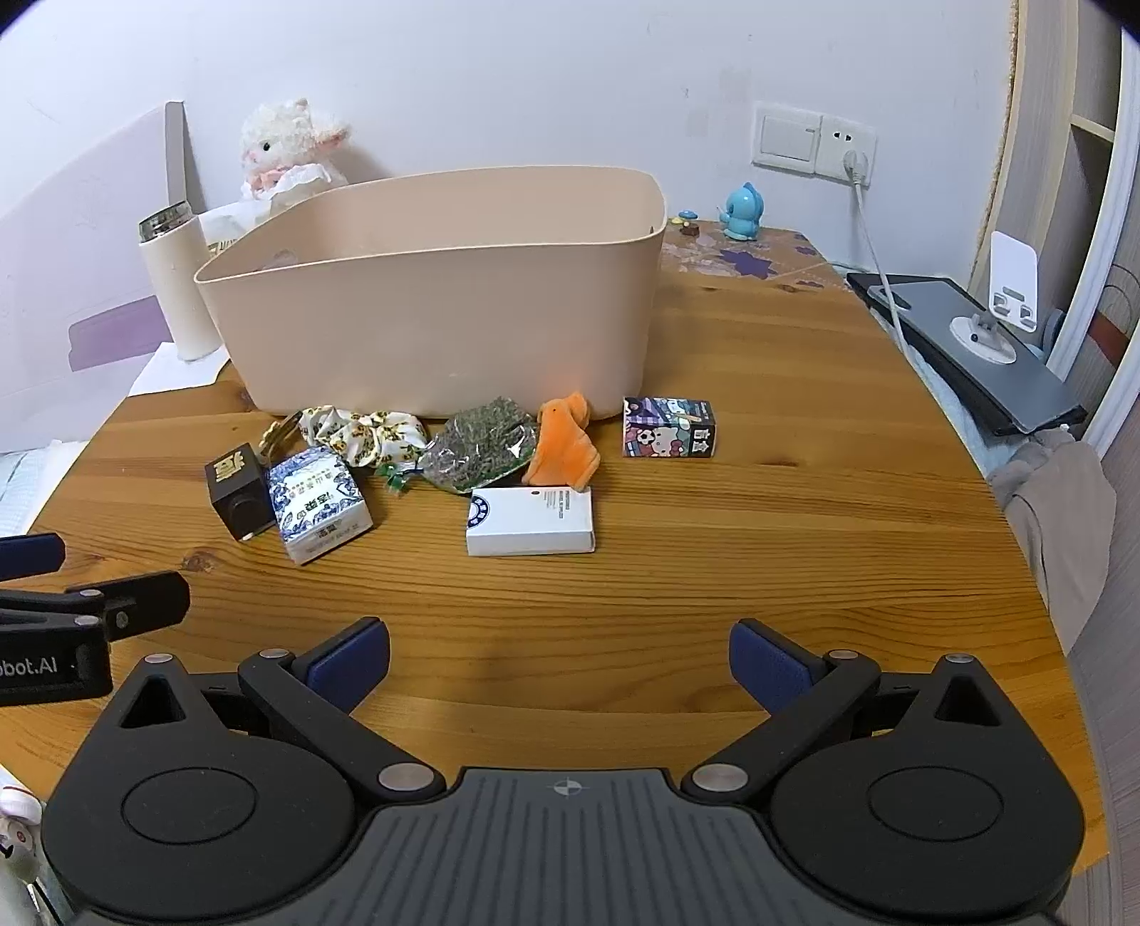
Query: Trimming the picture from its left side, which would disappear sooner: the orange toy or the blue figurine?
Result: The orange toy.
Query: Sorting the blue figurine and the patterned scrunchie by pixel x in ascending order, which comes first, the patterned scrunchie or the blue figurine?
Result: The patterned scrunchie.
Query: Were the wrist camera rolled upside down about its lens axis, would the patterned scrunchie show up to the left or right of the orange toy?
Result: Right.
